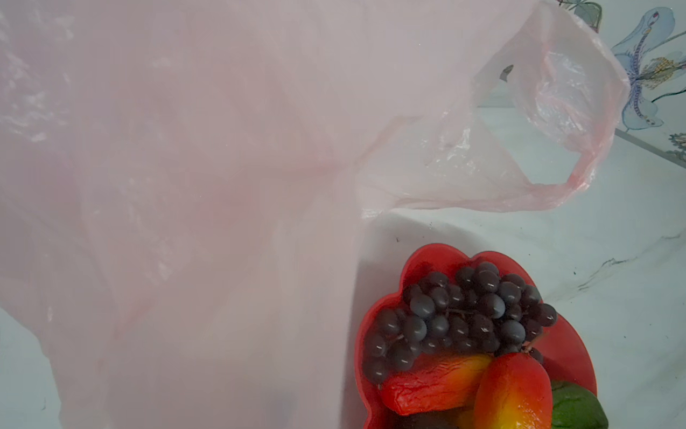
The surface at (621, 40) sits 58 cm from the camera.
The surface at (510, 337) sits 32 cm from the camera.
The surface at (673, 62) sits 62 cm from the camera.
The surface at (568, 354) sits 38 cm from the camera.
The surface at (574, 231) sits 52 cm from the camera.
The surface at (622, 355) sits 49 cm from the camera.
